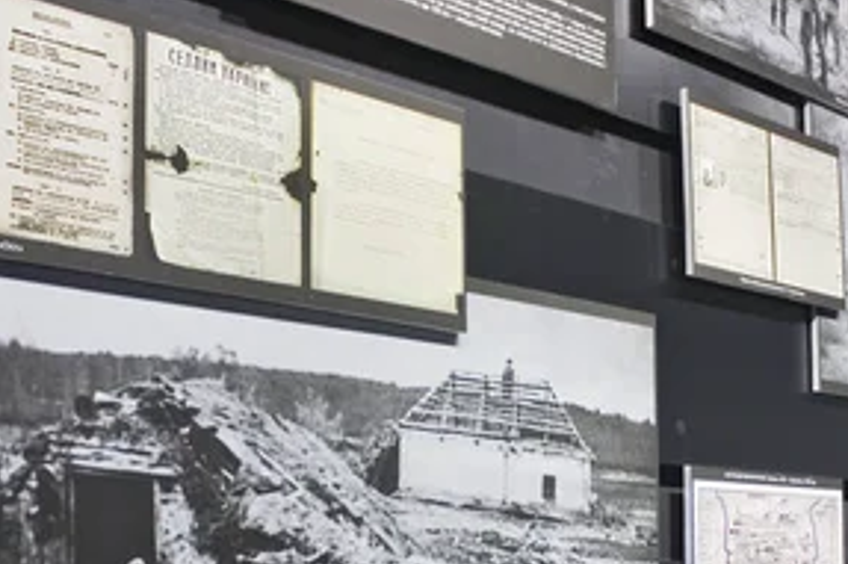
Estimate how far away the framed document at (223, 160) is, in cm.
164.9
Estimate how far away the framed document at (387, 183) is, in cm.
182.8
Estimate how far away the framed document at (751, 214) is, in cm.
248.2
